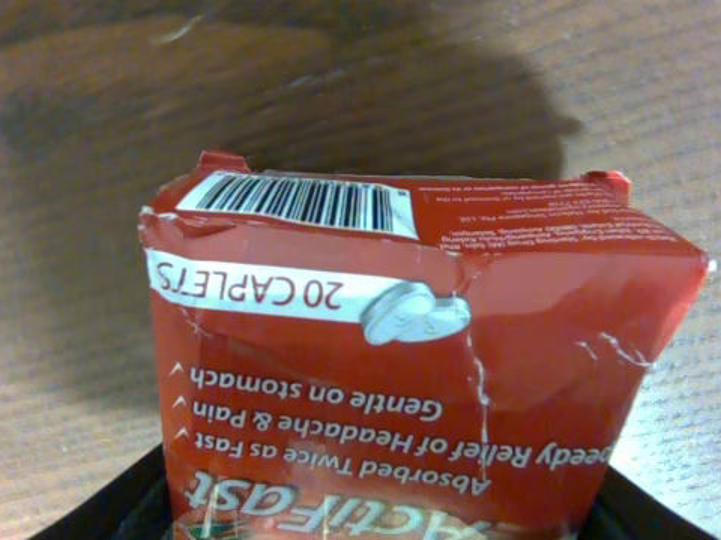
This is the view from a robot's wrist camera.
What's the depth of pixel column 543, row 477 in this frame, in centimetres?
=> 6.3 centimetres.
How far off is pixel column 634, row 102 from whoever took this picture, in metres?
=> 0.086 metres.
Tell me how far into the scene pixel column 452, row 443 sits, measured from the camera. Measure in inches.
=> 2.4 inches.
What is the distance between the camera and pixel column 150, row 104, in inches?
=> 3.3 inches.
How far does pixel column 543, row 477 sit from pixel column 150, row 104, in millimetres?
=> 85 millimetres.
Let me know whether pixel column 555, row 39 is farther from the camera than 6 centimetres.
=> Yes.
